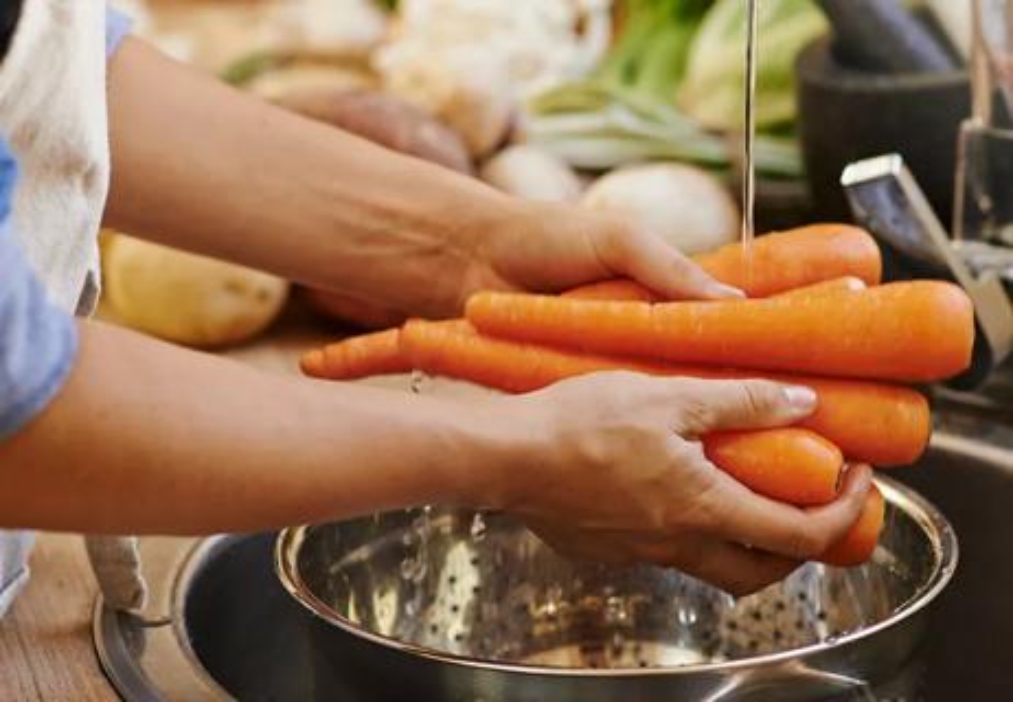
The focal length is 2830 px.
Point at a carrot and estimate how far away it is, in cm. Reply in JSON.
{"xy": [533, 369], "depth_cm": 114.8}
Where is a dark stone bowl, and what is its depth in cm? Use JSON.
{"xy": [878, 126], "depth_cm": 142.3}
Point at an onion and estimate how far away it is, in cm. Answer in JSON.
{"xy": [669, 205], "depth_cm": 146.0}
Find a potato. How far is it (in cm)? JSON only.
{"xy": [384, 123], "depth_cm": 148.5}
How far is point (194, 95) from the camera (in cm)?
121.5
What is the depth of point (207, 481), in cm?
95.4
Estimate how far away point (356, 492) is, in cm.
97.8
